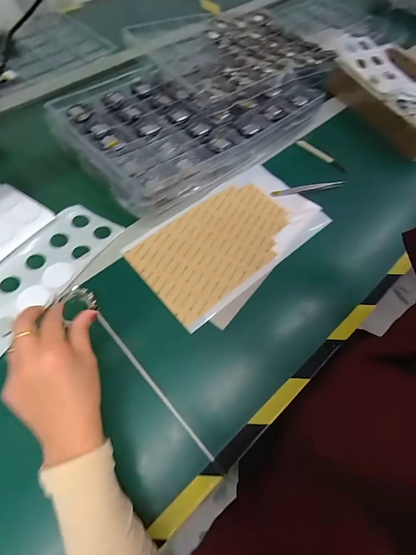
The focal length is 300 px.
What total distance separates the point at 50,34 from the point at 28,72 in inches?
6.94

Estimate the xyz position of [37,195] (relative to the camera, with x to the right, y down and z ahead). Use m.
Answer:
(-0.367, -0.177, 0.656)

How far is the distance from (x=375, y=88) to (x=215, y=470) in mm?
747

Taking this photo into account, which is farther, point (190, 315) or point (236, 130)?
point (236, 130)

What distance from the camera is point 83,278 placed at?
43.4 cm

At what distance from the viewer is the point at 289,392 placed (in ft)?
1.216

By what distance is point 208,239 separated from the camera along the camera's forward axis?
1.541 ft

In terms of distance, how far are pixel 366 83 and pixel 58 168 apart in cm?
70.1

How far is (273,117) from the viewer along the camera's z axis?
1.865 feet

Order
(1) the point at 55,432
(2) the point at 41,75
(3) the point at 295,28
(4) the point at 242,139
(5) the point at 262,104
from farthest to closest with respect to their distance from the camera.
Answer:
(3) the point at 295,28 → (2) the point at 41,75 → (5) the point at 262,104 → (4) the point at 242,139 → (1) the point at 55,432

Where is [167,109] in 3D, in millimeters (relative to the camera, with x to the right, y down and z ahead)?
(-78, -321, 580)

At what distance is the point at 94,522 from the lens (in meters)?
0.242

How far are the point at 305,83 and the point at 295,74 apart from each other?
0.029 meters

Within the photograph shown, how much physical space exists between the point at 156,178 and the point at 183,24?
0.518 m

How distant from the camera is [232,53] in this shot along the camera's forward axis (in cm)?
65.9

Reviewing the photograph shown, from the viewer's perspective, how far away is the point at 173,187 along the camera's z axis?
0.473m

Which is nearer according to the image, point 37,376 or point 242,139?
point 37,376

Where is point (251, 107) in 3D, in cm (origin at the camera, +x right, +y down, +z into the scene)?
(8.3, -32.6, 58.5)

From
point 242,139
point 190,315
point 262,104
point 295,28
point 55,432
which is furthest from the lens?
point 295,28

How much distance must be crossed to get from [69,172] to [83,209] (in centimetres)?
30.1

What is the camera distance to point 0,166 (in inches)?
23.67

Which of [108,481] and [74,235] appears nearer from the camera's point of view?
[108,481]

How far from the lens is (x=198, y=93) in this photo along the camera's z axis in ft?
1.911
